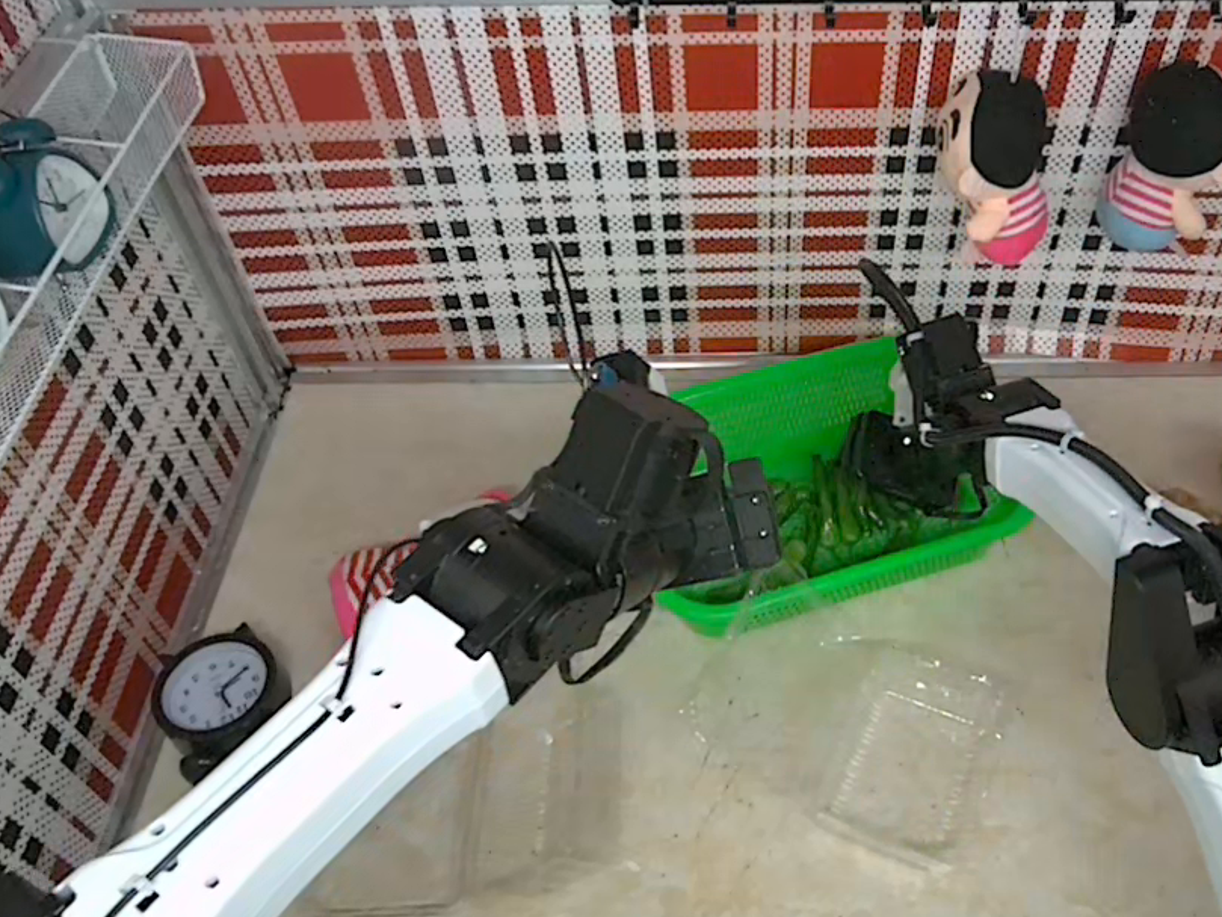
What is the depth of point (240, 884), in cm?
42.3
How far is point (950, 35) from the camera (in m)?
0.986
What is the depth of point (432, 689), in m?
0.474
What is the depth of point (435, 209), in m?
1.127
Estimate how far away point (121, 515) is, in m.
0.997
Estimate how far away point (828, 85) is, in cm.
102.5
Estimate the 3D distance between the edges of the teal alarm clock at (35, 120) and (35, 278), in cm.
11.6
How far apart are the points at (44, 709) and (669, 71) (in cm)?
75.1
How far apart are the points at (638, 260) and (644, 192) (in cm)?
9.1
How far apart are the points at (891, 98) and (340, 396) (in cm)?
69.2
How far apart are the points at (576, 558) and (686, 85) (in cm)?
61.7
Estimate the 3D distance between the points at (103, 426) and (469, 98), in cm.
43.8
